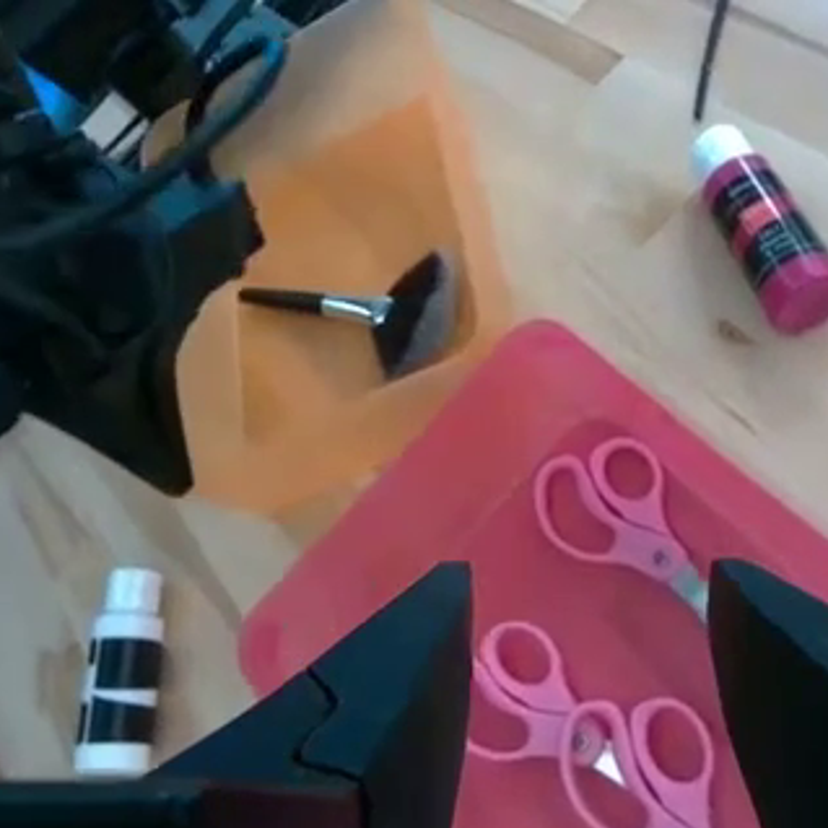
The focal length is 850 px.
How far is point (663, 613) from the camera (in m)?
0.336
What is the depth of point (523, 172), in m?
0.456
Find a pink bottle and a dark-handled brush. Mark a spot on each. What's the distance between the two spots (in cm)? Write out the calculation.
Pink bottle: pixel (800, 284), depth ≈ 33.0 cm
Dark-handled brush: pixel (408, 315), depth ≈ 42.6 cm
Gap across the image ≈ 16.6 cm
Depth gap = 42.6 - 33.0 = 9.6 cm
Distance = √(gap across the image² + depth gap²) = √(16.6² + 9.6²) = 19.2 cm
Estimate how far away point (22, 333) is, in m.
0.298
